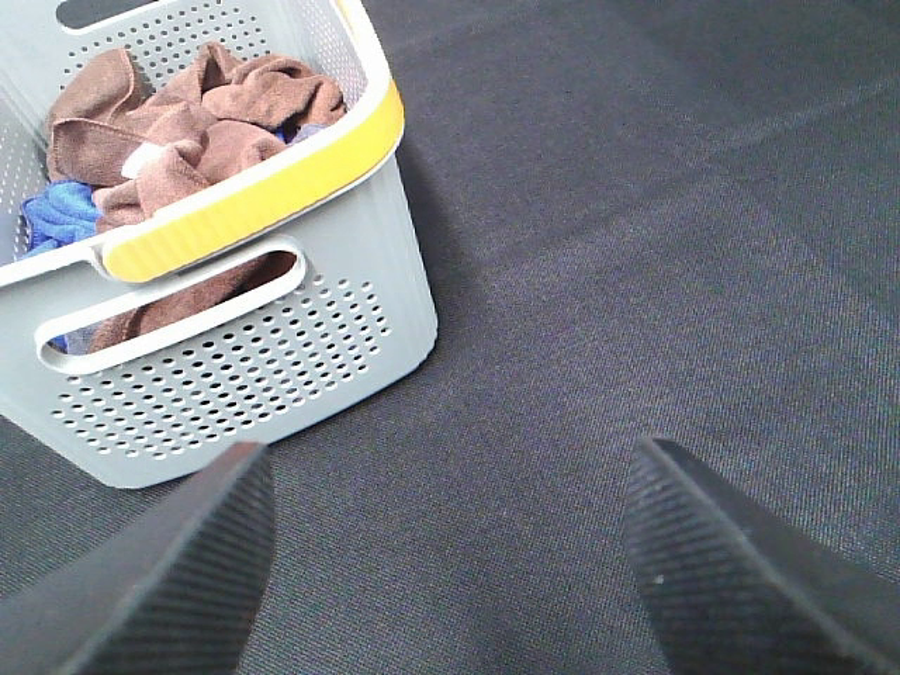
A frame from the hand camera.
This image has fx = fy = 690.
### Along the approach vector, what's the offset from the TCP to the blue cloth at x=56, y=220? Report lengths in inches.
About 14.2 inches.

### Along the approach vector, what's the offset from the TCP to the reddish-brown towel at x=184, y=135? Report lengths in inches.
About 15.8 inches.

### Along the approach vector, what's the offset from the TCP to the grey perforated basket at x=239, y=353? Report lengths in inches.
About 8.8 inches.

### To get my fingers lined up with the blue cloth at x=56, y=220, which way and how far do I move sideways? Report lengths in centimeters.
Looks like 25.6 centimeters to the left.

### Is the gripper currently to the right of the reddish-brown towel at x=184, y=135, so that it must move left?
Yep.

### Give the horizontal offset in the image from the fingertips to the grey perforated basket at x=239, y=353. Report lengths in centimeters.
10.3 centimeters to the left, approximately.

